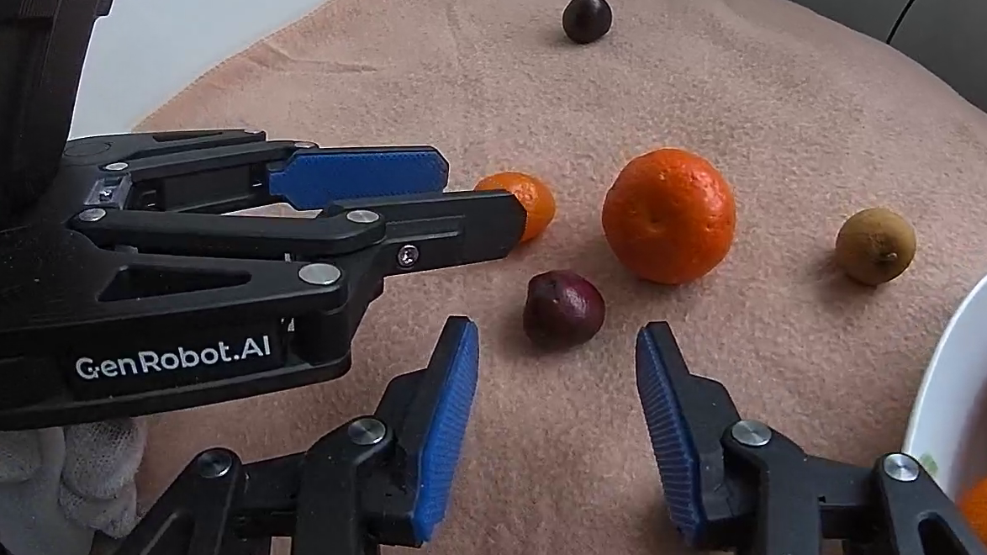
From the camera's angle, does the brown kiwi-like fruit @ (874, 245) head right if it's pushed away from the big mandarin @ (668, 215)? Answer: Yes
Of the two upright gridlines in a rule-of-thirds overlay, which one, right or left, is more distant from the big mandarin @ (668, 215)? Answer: Left
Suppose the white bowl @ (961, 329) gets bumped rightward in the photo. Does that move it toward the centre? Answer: No
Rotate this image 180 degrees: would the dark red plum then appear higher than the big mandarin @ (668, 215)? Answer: Yes
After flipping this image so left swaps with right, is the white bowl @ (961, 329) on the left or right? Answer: Left
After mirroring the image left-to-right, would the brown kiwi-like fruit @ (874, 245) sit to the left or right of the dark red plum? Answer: Left
